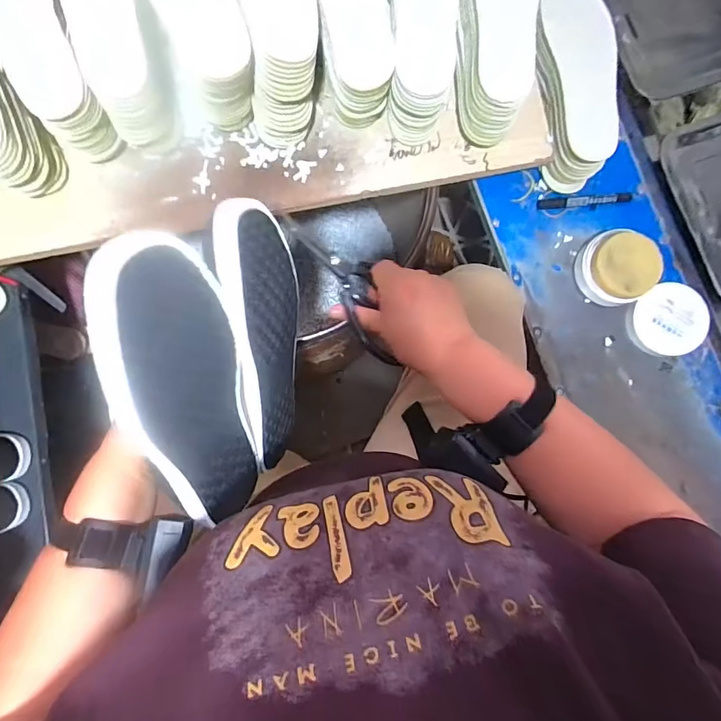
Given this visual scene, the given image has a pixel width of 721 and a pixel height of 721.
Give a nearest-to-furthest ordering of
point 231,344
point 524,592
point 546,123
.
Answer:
point 524,592 → point 231,344 → point 546,123

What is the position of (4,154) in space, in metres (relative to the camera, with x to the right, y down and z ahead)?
(-0.388, -0.224, 0.477)

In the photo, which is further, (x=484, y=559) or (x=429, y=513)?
(x=429, y=513)

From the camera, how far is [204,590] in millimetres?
248

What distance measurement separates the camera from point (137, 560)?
0.369 meters

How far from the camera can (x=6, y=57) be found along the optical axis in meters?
0.465

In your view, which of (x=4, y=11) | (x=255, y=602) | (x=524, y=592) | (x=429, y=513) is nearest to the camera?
(x=524, y=592)

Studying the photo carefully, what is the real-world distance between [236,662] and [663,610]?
21.1 cm

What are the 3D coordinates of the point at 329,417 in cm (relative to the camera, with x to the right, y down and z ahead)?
(-8.8, 16.2, 121.9)

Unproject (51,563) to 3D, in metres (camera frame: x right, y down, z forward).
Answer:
(-0.252, 0.167, 0.350)

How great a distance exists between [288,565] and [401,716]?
96 millimetres

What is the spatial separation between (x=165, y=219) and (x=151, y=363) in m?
0.361

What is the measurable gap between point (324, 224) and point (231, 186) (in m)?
0.511

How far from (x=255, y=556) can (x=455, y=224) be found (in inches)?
39.90

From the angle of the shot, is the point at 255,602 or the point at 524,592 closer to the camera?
the point at 524,592

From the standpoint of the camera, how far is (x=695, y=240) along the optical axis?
2.021 feet

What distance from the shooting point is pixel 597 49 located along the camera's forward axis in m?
0.598

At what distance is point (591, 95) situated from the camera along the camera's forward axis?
59.8cm

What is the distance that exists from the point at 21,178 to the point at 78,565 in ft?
1.414

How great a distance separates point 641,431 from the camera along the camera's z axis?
64.2cm

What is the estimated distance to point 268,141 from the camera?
0.582 metres

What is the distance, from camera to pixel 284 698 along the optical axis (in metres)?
0.204

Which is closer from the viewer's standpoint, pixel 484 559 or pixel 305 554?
pixel 484 559
